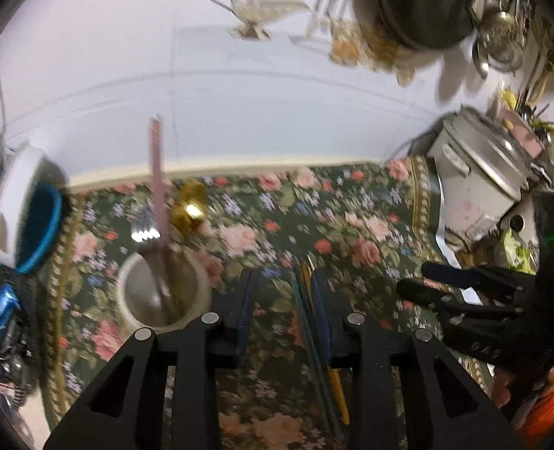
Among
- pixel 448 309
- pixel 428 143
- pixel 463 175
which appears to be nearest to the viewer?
pixel 448 309

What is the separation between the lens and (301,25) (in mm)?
212

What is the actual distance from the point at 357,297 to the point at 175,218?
0.26 meters

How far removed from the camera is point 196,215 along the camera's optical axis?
19.5 centimetres

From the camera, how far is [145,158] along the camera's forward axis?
31.9cm

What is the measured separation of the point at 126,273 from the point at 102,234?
0.18 m

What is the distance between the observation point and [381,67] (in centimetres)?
28.2

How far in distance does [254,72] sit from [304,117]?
117 millimetres

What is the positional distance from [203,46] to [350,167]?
330mm

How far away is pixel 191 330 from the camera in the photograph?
68mm

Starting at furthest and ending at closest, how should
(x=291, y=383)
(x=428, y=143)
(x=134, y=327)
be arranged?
(x=428, y=143) → (x=291, y=383) → (x=134, y=327)

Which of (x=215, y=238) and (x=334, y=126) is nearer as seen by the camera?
(x=215, y=238)

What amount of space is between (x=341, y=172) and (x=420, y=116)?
0.785ft

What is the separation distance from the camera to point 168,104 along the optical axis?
0.26 meters

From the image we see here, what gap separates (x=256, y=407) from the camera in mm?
199

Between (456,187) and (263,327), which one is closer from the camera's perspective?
(263,327)

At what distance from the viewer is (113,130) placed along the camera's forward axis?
0.26 metres

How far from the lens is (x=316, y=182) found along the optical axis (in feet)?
1.40

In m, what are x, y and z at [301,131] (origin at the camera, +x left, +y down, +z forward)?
(-0.041, -0.161, 0.366)

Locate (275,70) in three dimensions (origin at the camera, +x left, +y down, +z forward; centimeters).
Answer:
(0.3, -21.6, 26.6)

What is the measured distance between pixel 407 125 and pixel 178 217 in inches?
18.72

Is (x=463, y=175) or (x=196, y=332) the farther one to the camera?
(x=463, y=175)

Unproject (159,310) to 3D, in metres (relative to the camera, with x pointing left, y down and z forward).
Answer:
(0.122, 0.089, 0.202)
